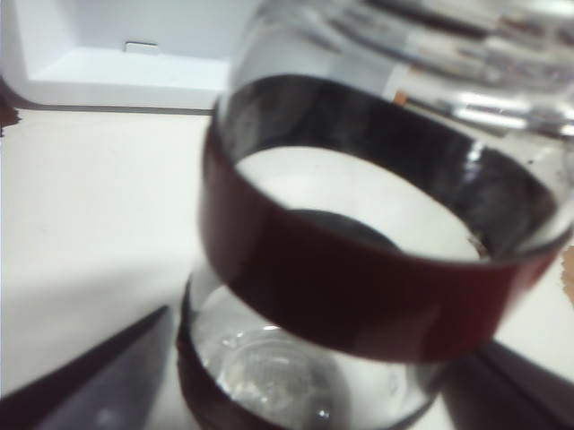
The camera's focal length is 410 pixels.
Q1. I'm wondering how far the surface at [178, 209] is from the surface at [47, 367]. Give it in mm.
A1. Close to 90 mm.

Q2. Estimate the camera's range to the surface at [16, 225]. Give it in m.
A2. I'd say 0.183 m.

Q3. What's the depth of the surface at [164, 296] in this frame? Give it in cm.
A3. 16.8 cm from the camera.

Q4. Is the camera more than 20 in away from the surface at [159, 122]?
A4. no

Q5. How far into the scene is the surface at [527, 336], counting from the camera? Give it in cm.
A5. Maybe 18.7 cm.

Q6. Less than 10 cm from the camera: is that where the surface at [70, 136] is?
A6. no

